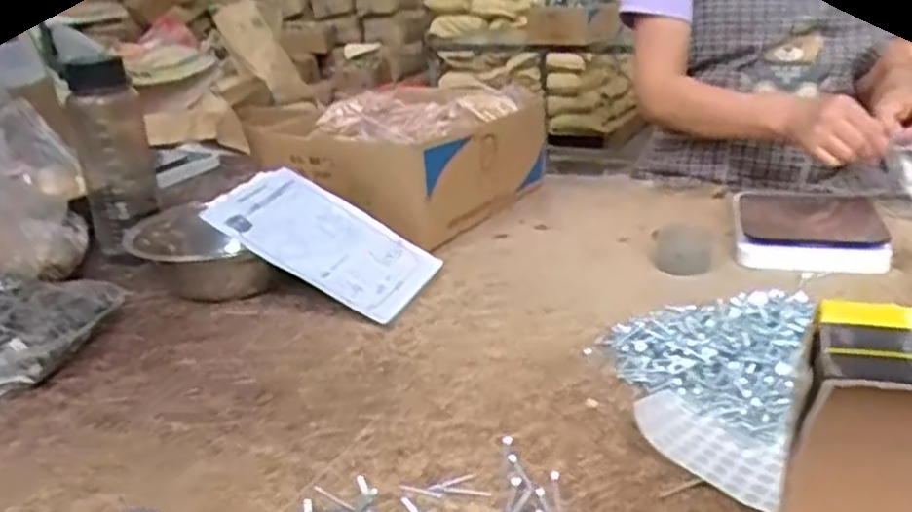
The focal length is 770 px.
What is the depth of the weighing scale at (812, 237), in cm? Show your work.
Endpoints: (734, 230), (890, 237)
Physical size ≈ 17.6 cm
Size in pixels = √((890 - 734)² + (237 - 230)²) = 156 px
Distance = focal length · physical size / size in pixels = 770 · 17.6 / 156 = 86.9 cm
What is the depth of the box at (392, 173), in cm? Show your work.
Endpoints: (252, 156), (544, 156)
Physical size ≈ 38.7 cm
Size in pixels = 544 - 252 = 292 px
Distance = focal length · physical size / size in pixels = 770 · 38.7 / 292 = 102.1 cm
